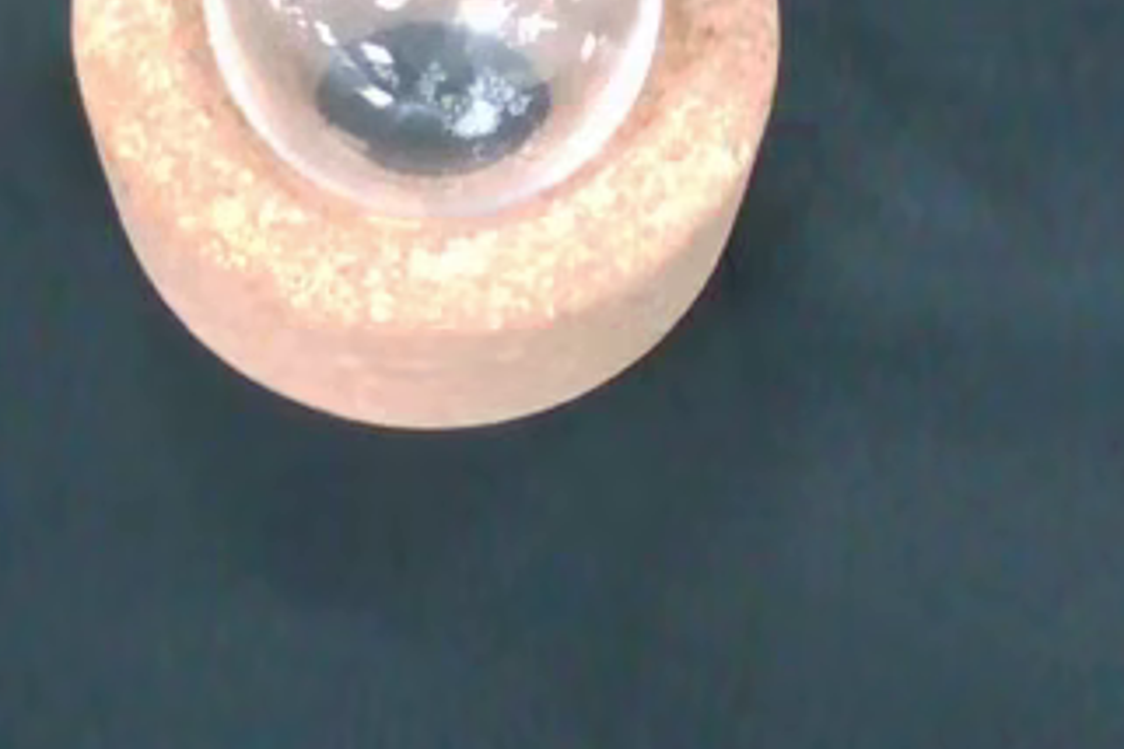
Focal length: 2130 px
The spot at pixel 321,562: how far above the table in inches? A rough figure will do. Its height is 0 inches.
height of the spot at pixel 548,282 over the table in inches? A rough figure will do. Its height is 1 inch.
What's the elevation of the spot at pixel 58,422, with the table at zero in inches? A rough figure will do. Its height is 0 inches.
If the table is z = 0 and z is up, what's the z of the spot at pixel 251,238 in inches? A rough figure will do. Its height is 1 inch.
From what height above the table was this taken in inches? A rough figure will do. It's 9 inches up.
